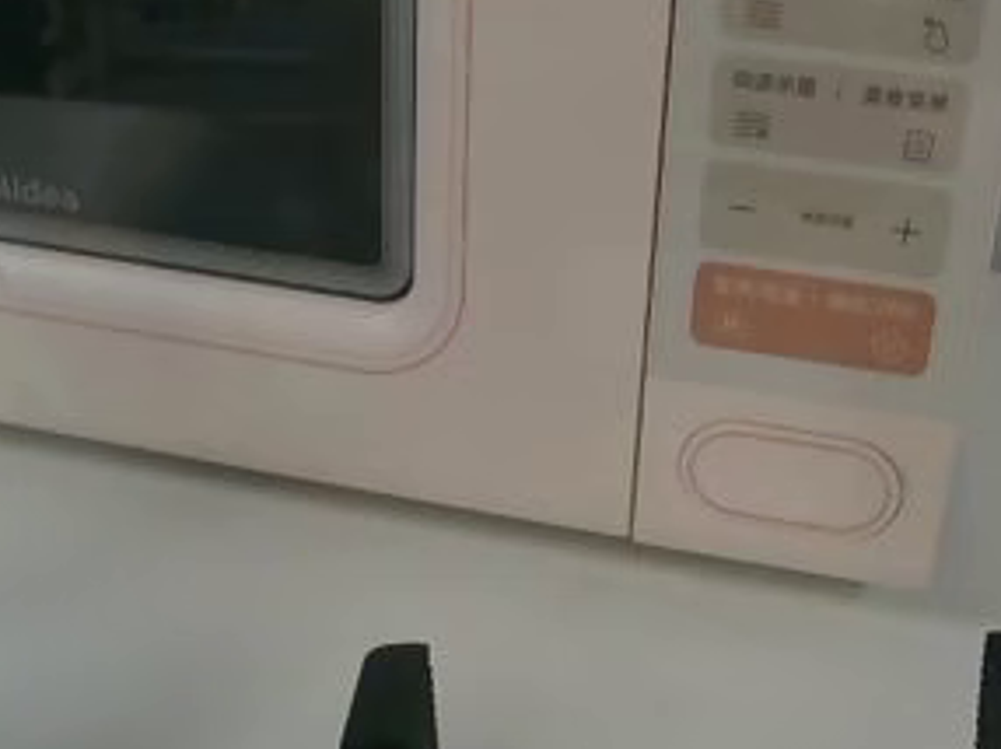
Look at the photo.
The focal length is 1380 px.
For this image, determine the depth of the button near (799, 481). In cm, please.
Approx. 35.6 centimetres.
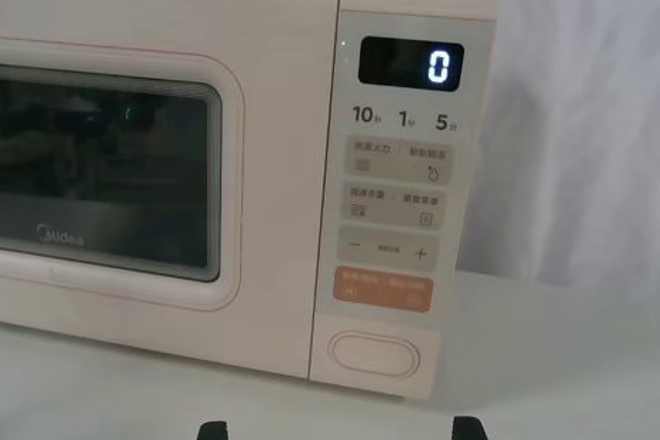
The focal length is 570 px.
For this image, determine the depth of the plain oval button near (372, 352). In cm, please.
Approx. 35.6 centimetres.
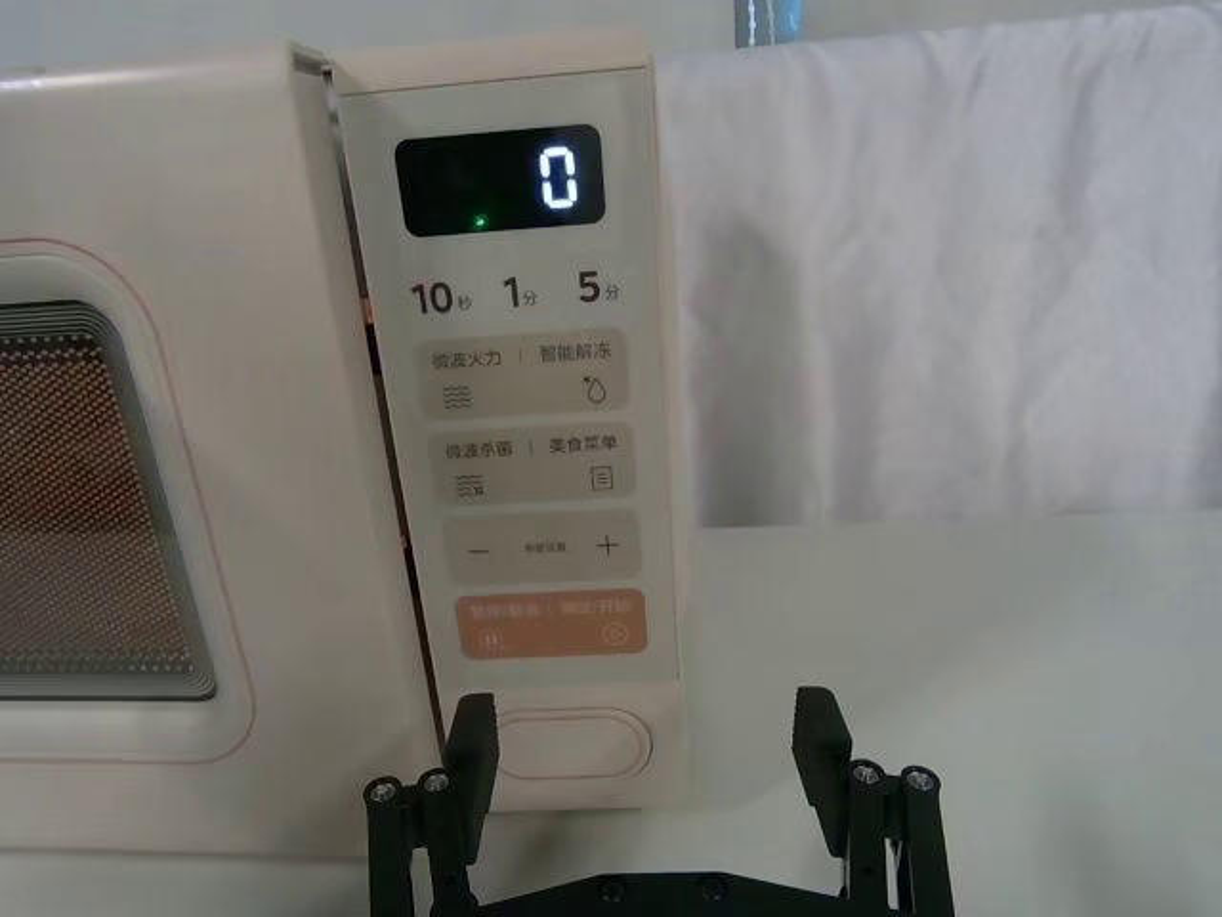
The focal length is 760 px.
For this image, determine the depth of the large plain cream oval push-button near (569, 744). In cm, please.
Approx. 25.0 centimetres.
